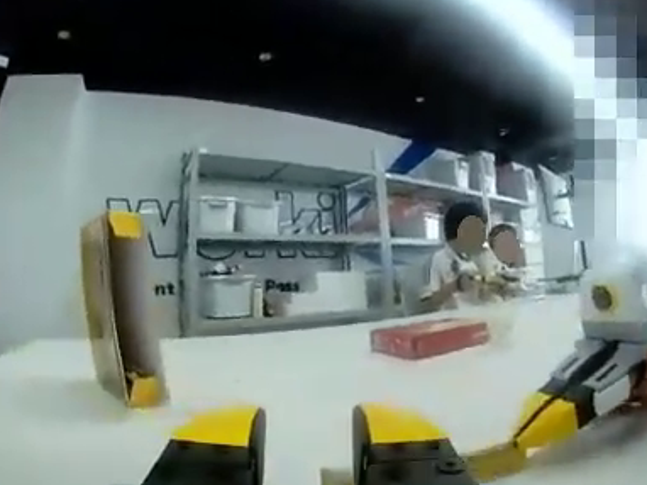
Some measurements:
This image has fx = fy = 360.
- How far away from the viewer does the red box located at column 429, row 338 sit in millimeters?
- About 659 mm.
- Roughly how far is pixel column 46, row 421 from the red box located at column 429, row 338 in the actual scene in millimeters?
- About 654 mm.
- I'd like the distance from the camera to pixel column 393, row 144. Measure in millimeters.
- About 3783 mm.
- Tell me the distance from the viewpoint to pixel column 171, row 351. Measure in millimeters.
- About 879 mm.
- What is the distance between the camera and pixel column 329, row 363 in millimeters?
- About 712 mm.
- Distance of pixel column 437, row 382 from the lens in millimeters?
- About 505 mm.
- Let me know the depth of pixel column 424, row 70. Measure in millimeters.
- About 3027 mm.
